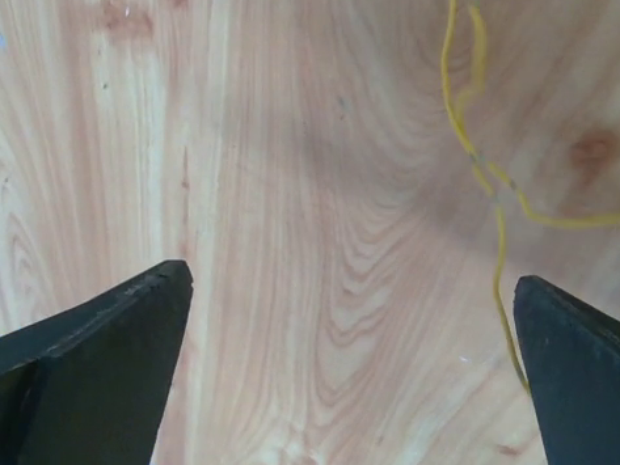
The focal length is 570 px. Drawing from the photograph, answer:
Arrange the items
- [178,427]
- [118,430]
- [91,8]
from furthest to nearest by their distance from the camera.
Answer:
[178,427] → [91,8] → [118,430]

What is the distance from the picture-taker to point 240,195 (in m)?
0.226

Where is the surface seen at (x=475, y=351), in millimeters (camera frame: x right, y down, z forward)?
(60, 43, 204)

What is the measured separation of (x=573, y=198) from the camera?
0.509ft

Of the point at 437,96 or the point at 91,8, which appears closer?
the point at 437,96

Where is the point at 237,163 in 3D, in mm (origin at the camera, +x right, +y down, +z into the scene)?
(-27, -27, 218)

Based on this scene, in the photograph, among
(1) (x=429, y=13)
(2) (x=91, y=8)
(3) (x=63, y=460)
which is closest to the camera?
(3) (x=63, y=460)

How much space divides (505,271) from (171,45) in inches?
5.55

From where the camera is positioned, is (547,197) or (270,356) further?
(270,356)

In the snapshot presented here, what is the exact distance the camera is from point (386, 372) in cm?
23.5

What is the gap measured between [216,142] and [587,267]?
138 mm

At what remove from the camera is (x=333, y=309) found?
0.761 feet

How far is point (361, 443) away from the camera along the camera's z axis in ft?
0.887

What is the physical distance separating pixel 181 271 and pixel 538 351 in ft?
0.291

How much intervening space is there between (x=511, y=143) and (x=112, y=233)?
8.10 inches

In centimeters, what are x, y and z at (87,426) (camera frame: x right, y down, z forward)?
(-3.7, 3.2, 9.8)

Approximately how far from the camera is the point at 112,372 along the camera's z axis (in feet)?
0.352

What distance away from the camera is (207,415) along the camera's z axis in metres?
0.334

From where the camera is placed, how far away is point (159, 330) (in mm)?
131

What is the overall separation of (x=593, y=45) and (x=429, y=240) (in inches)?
3.16

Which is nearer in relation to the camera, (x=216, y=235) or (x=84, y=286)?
(x=216, y=235)

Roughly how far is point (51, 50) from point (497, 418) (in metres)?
0.234

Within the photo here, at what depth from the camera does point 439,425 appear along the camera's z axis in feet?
0.769
